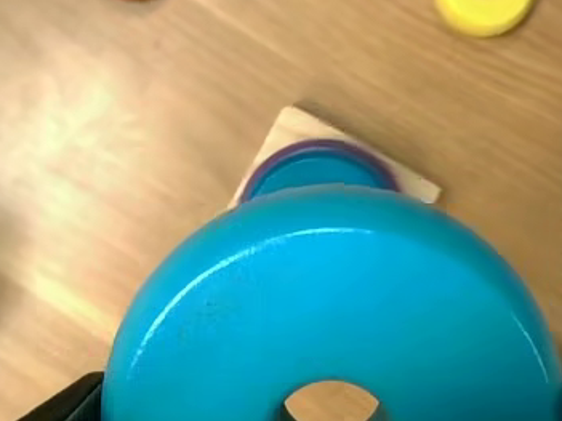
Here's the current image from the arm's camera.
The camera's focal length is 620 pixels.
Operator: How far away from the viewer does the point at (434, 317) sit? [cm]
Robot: 7.6
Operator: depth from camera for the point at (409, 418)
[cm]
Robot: 7.9
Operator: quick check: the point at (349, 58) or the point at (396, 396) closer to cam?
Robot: point at (396, 396)
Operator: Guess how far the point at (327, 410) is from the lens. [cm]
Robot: 32.2
